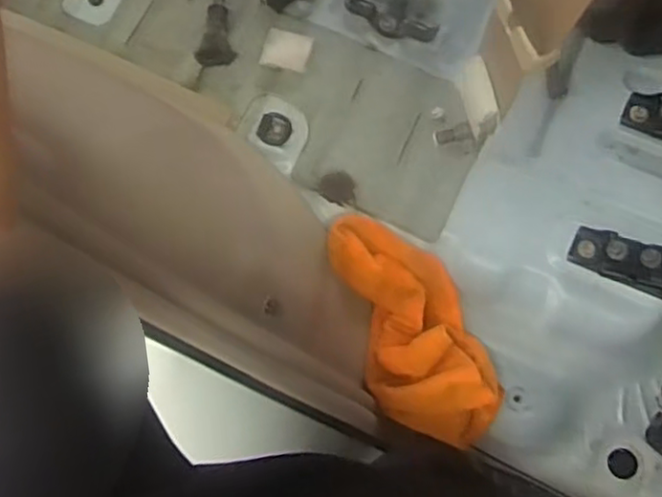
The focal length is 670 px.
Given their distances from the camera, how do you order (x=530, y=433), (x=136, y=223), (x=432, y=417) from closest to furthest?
(x=136, y=223) < (x=432, y=417) < (x=530, y=433)

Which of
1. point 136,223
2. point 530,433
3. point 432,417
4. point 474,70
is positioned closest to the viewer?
point 474,70

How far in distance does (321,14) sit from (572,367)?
565 millimetres

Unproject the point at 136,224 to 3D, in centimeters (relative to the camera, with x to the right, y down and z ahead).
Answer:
(-18.3, -2.3, 62.8)

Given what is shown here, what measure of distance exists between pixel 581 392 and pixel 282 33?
0.602 m

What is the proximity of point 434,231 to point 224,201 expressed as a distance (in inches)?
10.47

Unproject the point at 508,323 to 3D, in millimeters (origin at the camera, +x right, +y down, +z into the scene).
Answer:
(218, 92, 822)

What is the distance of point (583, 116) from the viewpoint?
859mm

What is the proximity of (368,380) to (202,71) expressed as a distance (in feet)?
1.468

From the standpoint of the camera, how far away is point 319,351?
775 millimetres

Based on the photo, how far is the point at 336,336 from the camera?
2.619 ft

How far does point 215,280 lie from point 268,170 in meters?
0.180

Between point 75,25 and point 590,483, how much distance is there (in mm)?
903

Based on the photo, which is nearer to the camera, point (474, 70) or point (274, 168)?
point (474, 70)

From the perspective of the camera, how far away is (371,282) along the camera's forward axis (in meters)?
0.823

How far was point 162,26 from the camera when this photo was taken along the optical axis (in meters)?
0.877

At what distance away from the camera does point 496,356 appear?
833 millimetres

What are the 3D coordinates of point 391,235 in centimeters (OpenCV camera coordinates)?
(7.5, -1.6, 82.2)

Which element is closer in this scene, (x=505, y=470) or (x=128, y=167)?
(x=128, y=167)

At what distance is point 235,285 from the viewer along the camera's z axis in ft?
2.290

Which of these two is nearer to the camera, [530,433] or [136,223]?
[136,223]

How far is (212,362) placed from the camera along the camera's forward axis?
1.944ft

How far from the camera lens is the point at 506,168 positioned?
85.3cm
